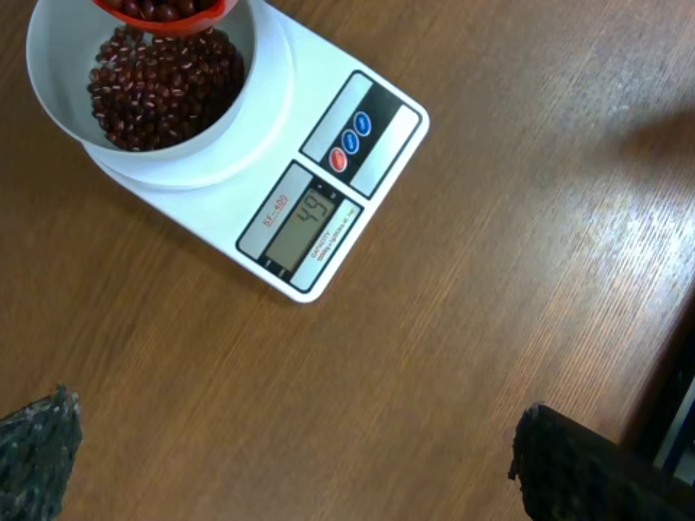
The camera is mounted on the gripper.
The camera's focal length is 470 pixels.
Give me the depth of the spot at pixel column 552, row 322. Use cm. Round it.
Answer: It's roughly 33 centimeters from the lens.
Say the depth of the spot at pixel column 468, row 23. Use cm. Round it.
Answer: Roughly 34 centimeters from the viewpoint.
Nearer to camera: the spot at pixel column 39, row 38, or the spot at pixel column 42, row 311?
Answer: The spot at pixel column 39, row 38 is nearer.
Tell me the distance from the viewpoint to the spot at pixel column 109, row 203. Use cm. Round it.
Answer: Close to 31 centimeters.
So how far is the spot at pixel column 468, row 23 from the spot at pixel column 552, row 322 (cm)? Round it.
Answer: Best guess: 22 centimeters.
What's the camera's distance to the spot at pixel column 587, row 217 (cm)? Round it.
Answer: Approximately 34 centimeters.
